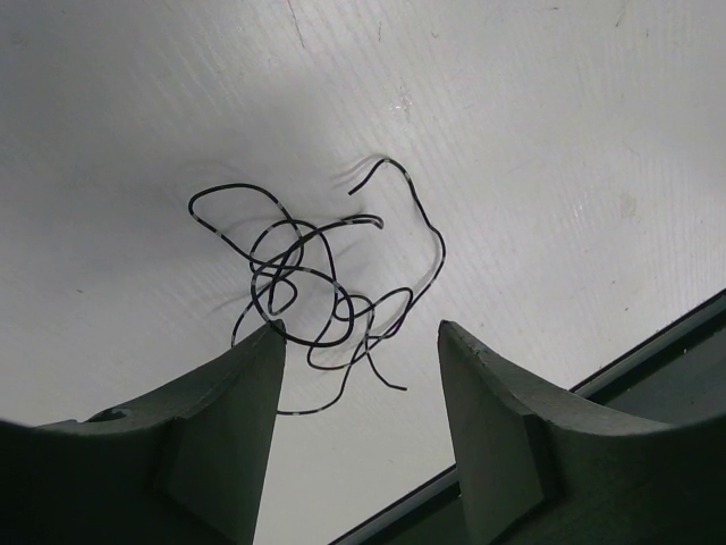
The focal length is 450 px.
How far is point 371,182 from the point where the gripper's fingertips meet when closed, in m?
0.063

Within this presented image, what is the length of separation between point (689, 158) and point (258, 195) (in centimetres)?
21.5

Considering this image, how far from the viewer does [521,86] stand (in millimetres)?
177

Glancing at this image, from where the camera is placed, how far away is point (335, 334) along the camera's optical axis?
0.211m

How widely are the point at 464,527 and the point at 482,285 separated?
0.221 m

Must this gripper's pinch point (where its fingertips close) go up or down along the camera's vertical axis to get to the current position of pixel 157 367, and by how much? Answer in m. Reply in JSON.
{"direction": "down", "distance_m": 0.020}

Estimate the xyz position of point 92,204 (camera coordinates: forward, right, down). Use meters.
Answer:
(0.150, -0.093, -0.025)

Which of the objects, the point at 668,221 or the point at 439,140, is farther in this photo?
the point at 668,221

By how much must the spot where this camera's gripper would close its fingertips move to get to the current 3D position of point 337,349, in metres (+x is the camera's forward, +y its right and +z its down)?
(0.067, -0.012, 0.016)

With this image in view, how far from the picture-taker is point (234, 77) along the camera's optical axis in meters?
0.144

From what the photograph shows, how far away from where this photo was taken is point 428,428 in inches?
10.61

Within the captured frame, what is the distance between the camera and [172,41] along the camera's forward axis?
0.134 metres

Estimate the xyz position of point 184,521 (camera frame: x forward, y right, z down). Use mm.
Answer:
(70, -29, 38)

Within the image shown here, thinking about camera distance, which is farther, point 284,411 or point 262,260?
point 284,411

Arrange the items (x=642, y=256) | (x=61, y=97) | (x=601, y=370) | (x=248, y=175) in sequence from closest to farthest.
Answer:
(x=61, y=97)
(x=248, y=175)
(x=642, y=256)
(x=601, y=370)

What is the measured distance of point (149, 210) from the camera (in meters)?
0.157

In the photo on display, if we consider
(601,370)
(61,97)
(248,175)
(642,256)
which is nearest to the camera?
(61,97)

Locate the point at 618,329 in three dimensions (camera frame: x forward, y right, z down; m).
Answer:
(0.279, 0.160, 0.032)

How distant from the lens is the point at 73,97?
0.438 ft

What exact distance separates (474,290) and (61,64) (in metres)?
0.185

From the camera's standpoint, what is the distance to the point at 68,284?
16.1 centimetres

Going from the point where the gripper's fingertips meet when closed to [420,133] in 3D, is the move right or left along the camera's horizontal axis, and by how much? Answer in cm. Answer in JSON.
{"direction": "right", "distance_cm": 2.3}

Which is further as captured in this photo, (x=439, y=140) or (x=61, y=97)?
(x=439, y=140)

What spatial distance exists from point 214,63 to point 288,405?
15.8 centimetres

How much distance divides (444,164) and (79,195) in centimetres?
13.5

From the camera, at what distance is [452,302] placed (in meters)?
0.224

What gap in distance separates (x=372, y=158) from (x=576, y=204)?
0.110 metres
